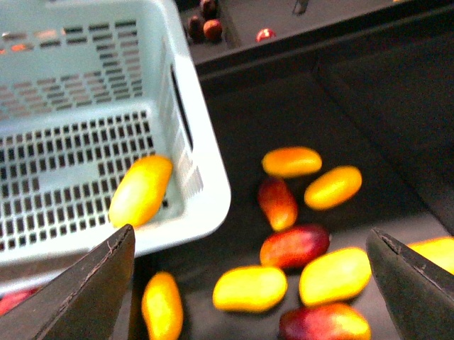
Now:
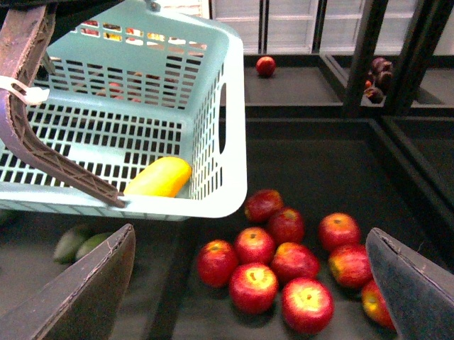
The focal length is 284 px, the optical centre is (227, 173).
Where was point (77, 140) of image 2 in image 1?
[42, 168]
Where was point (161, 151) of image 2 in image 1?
[134, 149]
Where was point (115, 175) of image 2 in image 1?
[96, 192]
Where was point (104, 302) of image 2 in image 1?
on the gripper
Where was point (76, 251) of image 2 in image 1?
hidden
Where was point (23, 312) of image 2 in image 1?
on the gripper
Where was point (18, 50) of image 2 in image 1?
out of view
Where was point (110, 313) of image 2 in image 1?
on the gripper
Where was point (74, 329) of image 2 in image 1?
on the gripper
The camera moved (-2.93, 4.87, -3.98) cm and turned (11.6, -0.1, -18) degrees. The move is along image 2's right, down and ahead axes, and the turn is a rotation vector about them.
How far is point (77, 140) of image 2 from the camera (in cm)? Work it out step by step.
Match in image 1: (42, 168)
Lens distortion: small
Corrected for the turn = (42, 168) rotated by (-11.6, 0.1, 18) degrees = (45, 168)
Parallax in x = 45 - 77 = -32 px
Pixels from centre = 45 - 227 = -182 px
Depth = (focal length * move right - pixels from centre * move ahead) / parallax = (284 * (-2.93) - (-182) * (-3.98)) / (-32) = (-832.12 - 724.36) / (-32) = -1556.48 / (-32) = 48.6 cm
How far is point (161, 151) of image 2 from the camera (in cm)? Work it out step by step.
Match in image 1: (134, 149)
Lens distortion: small
Corrected for the turn = (134, 149) rotated by (-11.6, 0.1, 18) degrees = (138, 178)
Parallax in y = 178 - 151 = 27 px
Pixels from centre = 178 - 173 = 5 px
Depth = (focal length * move down - pixels from centre * move ahead) / parallax = (284 * 4.87 - 5 * (-3.98)) / 27 = (1383.08 - (-19.9)) / 27 = 1402.98 / 27 = 52.0 cm
